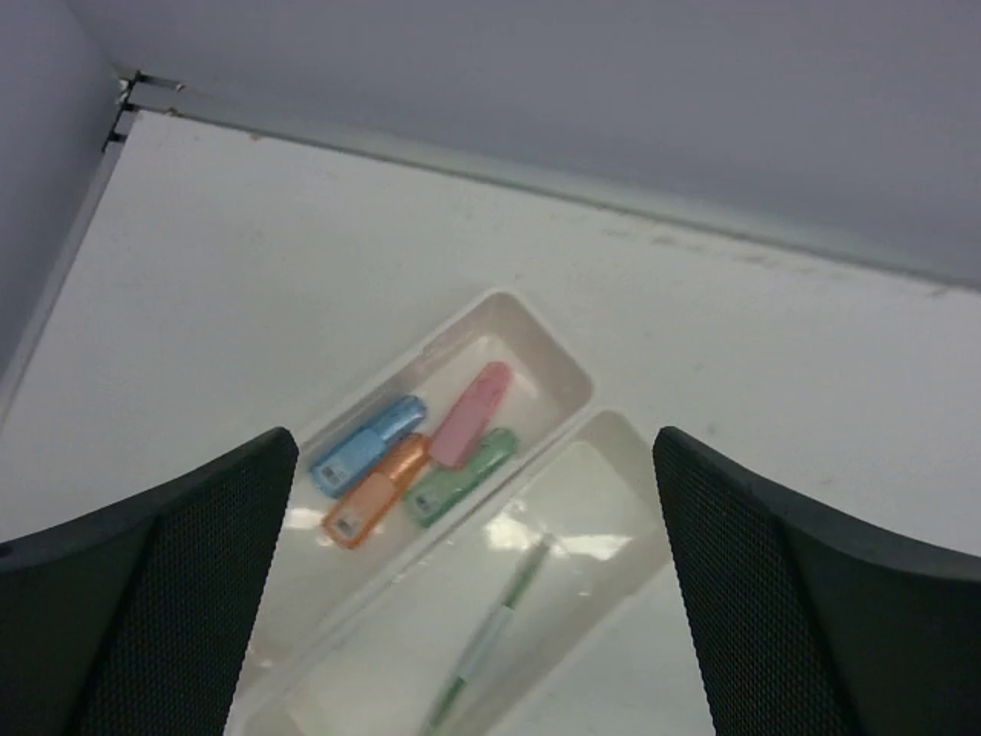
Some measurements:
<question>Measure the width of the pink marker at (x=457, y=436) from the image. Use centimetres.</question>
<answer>2.4 cm</answer>
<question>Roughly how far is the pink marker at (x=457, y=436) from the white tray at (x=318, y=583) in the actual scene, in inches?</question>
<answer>4.9 in</answer>
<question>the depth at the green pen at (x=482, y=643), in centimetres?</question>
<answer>36.5 cm</answer>
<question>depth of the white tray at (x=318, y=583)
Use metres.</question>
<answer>0.365 m</answer>
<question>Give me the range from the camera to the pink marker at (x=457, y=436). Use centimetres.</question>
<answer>38.2 cm</answer>
